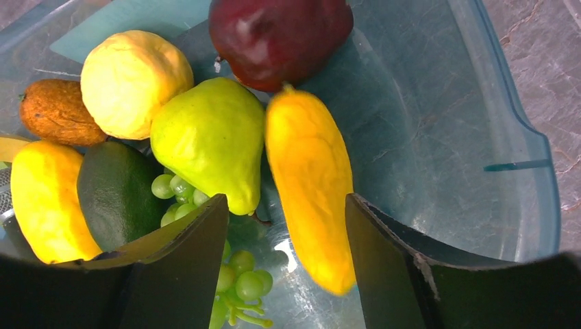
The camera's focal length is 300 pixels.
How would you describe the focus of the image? The image is somewhat soft, with the yellow-orange fruit near the center and the gripper fingers appearing blurred.
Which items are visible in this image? A clear plastic bin holds a dark red fruit, a green pear, green grapes, a dark green fruit, a brown wrinkled fruit and several yellow or orange fruits, with two black gripper fingers in front.
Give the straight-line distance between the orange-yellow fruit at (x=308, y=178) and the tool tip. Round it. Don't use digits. Two centimetres
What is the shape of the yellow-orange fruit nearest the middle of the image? Elongated and curved
